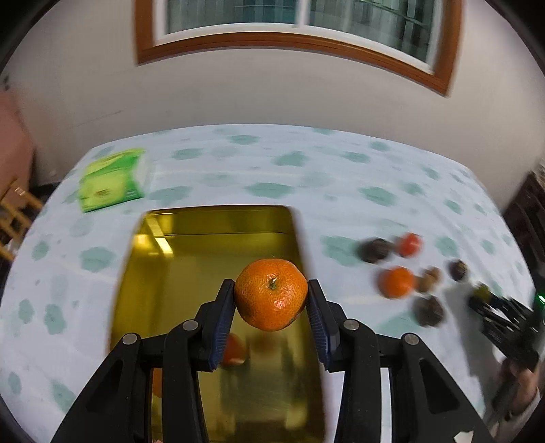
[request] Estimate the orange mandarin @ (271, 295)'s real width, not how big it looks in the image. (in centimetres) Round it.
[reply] Approx. 4 centimetres
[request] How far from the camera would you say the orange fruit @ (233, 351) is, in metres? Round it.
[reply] Approx. 0.15 metres
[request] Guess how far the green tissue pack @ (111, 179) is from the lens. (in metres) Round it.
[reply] Approx. 0.25 metres
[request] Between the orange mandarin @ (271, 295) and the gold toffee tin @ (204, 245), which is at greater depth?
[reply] The gold toffee tin
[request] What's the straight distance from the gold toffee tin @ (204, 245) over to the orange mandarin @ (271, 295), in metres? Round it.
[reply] Approx. 0.17 metres
